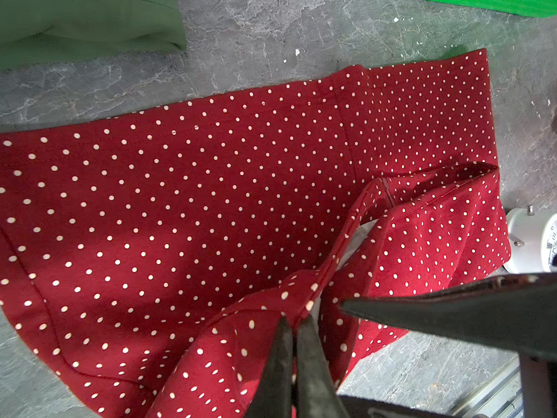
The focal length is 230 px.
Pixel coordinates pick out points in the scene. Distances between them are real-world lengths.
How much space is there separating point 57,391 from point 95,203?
119 mm

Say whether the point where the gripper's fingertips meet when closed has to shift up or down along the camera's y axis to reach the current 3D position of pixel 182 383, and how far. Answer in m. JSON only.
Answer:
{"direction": "down", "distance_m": 0.065}

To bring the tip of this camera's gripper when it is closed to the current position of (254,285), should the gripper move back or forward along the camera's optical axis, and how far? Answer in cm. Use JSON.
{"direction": "forward", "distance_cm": 10.6}

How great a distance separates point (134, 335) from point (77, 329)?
0.034 metres

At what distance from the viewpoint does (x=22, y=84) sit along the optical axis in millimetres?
165

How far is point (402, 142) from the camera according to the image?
0.814ft

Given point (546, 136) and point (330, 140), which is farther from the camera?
point (546, 136)

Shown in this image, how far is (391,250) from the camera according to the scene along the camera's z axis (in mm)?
214

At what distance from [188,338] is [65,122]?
168mm

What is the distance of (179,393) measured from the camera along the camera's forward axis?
0.172 meters

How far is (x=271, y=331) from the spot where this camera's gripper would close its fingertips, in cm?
3.0

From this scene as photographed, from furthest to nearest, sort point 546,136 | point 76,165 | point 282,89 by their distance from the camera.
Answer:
point 546,136, point 282,89, point 76,165

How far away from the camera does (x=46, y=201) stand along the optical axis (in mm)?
166

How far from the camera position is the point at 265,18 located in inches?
8.24

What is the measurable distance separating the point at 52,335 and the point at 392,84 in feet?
1.141

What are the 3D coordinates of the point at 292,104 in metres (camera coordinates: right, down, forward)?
(0.014, -0.091, 0.212)

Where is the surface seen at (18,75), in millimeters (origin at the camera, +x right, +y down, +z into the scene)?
(-170, -82, 165)

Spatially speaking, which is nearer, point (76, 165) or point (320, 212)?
point (76, 165)

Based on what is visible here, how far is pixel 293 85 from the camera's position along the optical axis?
0.694ft

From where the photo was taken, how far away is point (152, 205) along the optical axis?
18.3 cm

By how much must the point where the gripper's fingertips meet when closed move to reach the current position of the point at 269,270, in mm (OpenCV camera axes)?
(-14, 3, 110)

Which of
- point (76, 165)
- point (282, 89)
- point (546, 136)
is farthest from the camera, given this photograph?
point (546, 136)

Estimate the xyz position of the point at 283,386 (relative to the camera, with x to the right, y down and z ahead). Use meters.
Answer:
(0.002, 0.045, 0.066)

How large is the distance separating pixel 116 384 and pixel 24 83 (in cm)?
20.0

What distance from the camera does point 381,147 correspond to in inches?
9.42

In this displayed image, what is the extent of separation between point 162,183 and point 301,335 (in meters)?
0.152

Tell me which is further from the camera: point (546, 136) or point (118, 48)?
point (546, 136)
